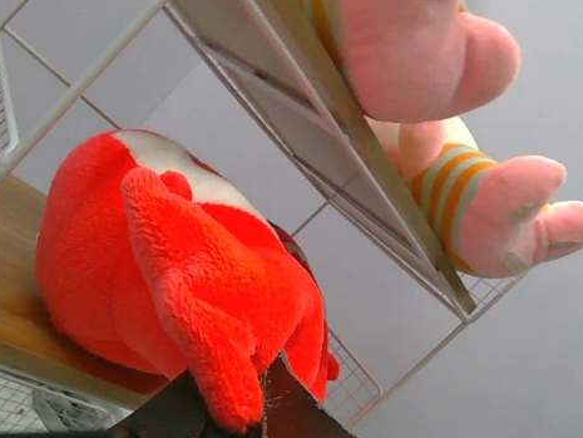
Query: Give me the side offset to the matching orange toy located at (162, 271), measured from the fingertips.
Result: 0.02 m to the left
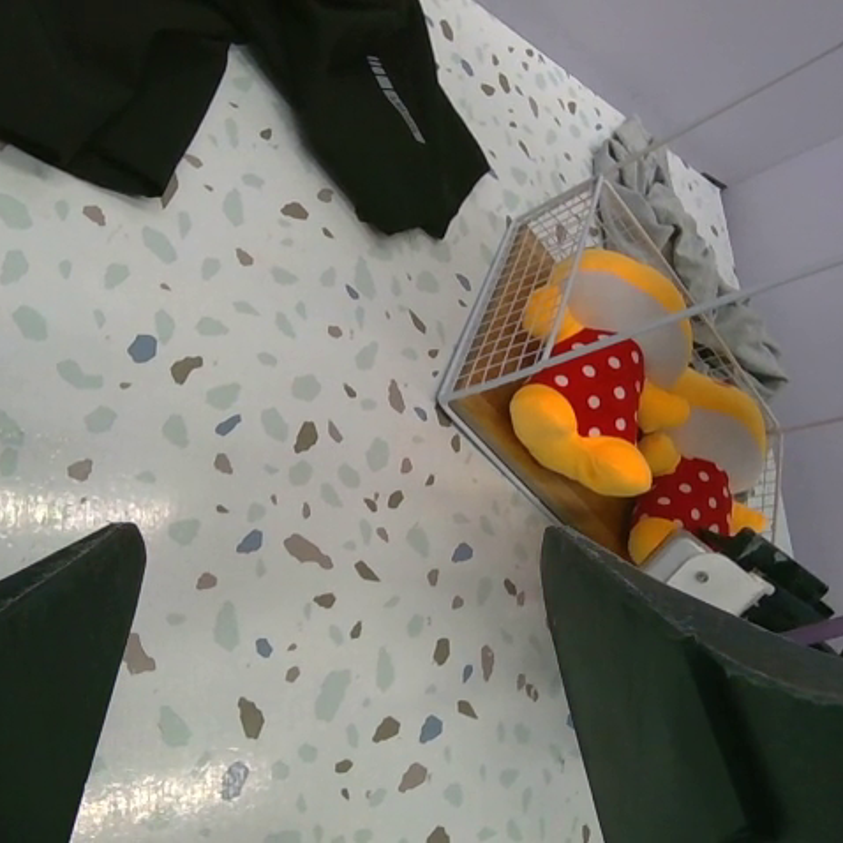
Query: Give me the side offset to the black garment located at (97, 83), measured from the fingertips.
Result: 0.12 m to the left
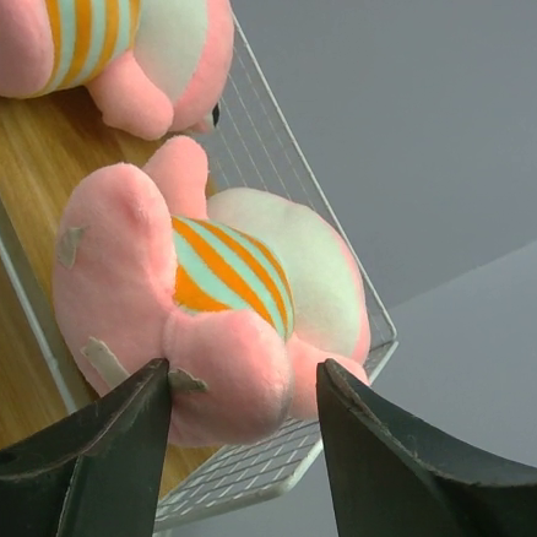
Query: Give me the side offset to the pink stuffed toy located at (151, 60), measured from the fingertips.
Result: 0.05 m to the left
